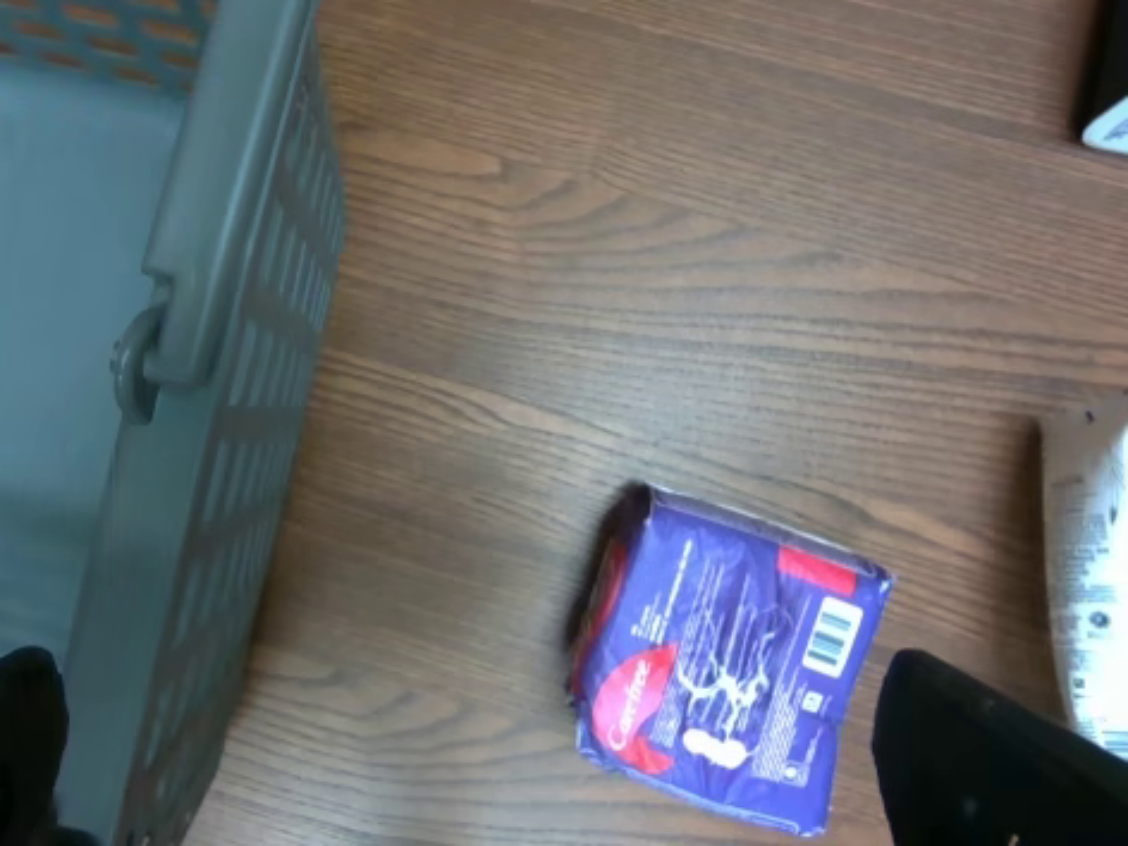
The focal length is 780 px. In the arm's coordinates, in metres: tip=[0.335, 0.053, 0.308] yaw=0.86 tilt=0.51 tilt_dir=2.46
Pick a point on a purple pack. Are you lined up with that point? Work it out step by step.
Purple pack: at (737, 608)
Where the gripper would land: (462, 513)
Error right in the picture ≈ 0.125 m
Error up in the picture ≈ -0.036 m
Picture right, in the arm's axes = (cos(yaw), sin(yaw)) = (cos(0.86), sin(0.86)) = (0.652, 0.758)
Picture up, in the arm's axes = (-sin(yaw), cos(yaw)) = (-0.758, 0.652)
Move = error right × picture right + error up × picture up = 0.125 × (0.652, 0.758) + (-0.036) × (-0.758, 0.652) = (0.109, 0.071) m
Goal = tip + move = (0.335, 0.053) + (0.109, 0.071) = (0.444, 0.124) m
Distance to move = √(0.109² + 0.071²) = 0.130 m
Lined up (within 0.02 m)? 0.130 ≥ 0.02, so no
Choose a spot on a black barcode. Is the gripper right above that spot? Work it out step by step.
Black barcode: at (840, 617)
Where the gripper would land: (462, 513)
Error right in the picture ≈ 0.171 m
Error up in the picture ≈ -0.040 m
Picture right, in the arm's axes = (cos(yaw), sin(yaw)) = (cos(0.86), sin(0.86)) = (0.652, 0.758)
Picture up, in the arm's axes = (-sin(yaw), cos(yaw)) = (-0.758, 0.652)
Move = error right × picture right + error up × picture up = 0.171 × (0.652, 0.758) + (-0.040) × (-0.758, 0.652) = (0.142, 0.104) m
Goal = tip + move = (0.335, 0.053) + (0.142, 0.104) = (0.477, 0.157) m
Distance to move = √(0.142² + 0.104²) = 0.176 m
Lined up (within 0.02 m)? 0.176 ≥ 0.02, so no
